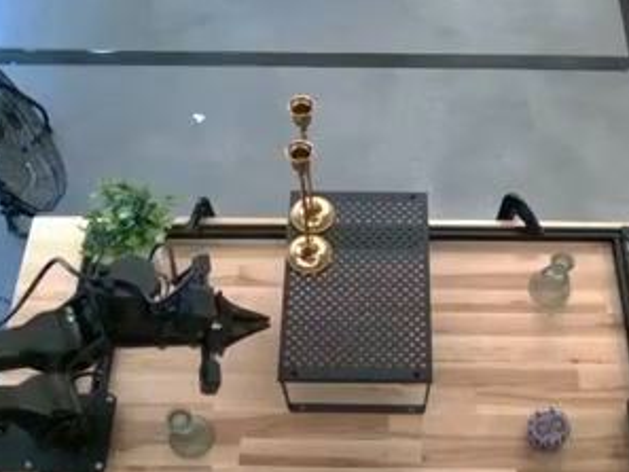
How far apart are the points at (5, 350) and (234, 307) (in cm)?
27.5
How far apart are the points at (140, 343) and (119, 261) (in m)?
0.117
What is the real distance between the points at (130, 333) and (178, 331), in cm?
5.9
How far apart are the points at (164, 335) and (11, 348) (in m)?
0.171
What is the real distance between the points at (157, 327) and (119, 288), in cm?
8.9
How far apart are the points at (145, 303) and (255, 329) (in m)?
0.160
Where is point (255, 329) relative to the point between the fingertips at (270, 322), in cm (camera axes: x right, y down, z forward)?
-1.7, 0.9, -1.9
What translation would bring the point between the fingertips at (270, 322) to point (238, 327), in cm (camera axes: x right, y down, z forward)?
-3.8, 0.6, -3.1
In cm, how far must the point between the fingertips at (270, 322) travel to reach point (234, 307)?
5.4
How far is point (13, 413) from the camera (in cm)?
87.4
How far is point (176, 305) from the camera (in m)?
0.840
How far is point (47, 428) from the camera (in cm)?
91.7
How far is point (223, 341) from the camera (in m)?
0.864
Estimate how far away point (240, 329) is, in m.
0.890
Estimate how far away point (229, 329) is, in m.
0.877
